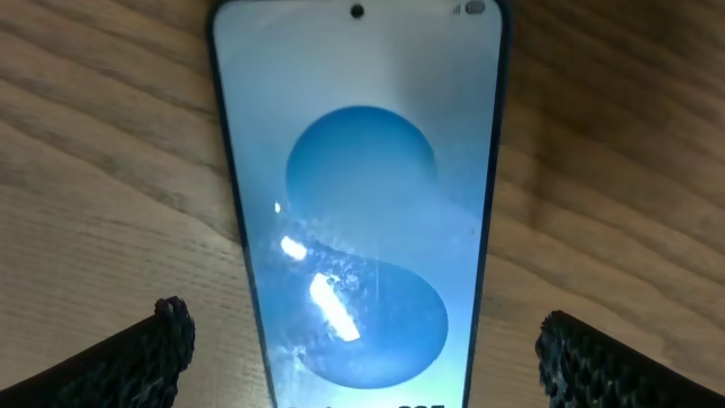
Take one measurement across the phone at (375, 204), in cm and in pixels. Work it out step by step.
True span: about 7.3 cm
Endpoints: (236, 204), (491, 204)
Apparent span = 491 - 236 = 255 px
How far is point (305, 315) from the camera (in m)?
0.120
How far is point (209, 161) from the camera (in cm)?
10.9
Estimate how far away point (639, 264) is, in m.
0.127
